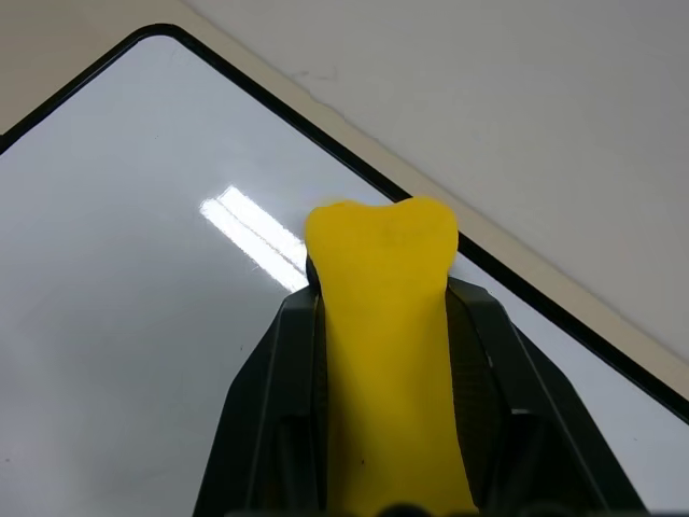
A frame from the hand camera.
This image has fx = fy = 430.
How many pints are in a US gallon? 8 pints
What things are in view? A yellow object, black gripper fingers, a black-framed whiteboard and a pale wall.
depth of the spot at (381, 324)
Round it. ~4 in.
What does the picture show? A black gripper holds a yellow object with a rounded, two-lobed end in front of a shiny whiteboard with a black frame.
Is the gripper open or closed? Partly open, around a yellow object
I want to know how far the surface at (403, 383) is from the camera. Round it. ~3 in.
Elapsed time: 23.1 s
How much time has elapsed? 23.1 seconds
